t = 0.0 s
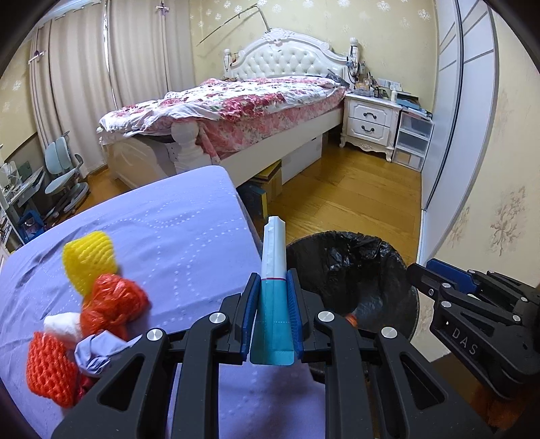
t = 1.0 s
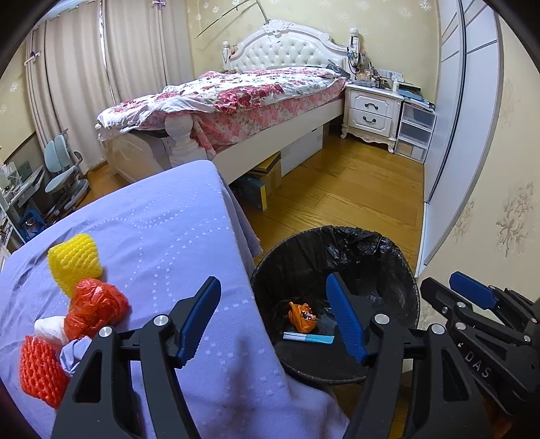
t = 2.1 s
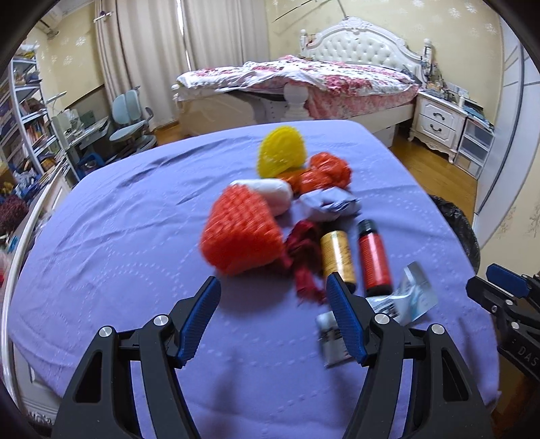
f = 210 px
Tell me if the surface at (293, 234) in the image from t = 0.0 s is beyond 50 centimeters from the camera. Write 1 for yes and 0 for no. 1
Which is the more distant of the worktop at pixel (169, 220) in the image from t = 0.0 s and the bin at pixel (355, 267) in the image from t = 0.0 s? The bin is the more distant one.
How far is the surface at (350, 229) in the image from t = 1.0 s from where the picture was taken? Approximately 35.7 centimeters.
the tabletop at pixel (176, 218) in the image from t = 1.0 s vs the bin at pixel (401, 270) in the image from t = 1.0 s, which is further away The bin.
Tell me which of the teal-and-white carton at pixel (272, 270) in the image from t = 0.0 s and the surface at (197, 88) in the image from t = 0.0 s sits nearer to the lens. The nearer one is the teal-and-white carton at pixel (272, 270) in the image from t = 0.0 s.
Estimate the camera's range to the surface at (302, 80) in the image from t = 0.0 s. The surface at (302, 80) in the image from t = 0.0 s sits about 138.3 centimeters away.
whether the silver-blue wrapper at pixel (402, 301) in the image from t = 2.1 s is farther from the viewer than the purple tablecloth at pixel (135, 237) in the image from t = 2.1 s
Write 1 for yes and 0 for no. 0
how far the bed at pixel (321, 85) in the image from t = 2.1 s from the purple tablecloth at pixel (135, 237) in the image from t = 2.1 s approx 76.9 centimeters
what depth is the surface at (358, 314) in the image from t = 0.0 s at Around 34.6 centimeters.
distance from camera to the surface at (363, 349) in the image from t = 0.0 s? Close to 6.0 centimeters.
